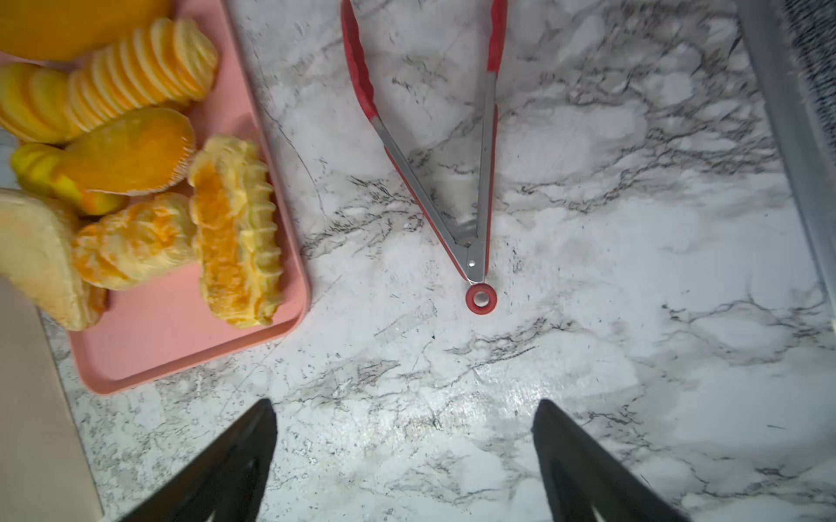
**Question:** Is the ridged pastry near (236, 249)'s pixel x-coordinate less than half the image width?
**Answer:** Yes.

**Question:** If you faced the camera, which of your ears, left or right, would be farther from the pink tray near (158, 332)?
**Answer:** Left.

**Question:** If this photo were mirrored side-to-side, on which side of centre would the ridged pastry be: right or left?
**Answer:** Right.

